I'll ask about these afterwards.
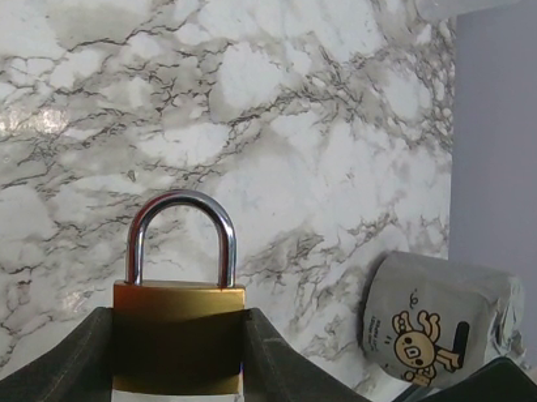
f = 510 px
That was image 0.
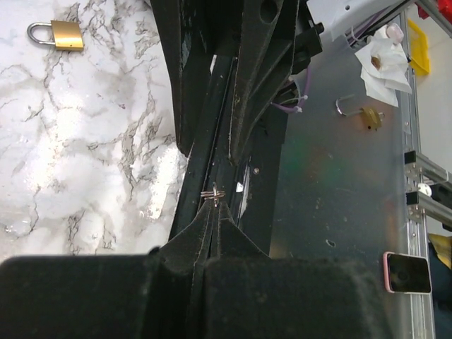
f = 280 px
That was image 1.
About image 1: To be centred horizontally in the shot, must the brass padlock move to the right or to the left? right
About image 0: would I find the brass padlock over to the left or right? left
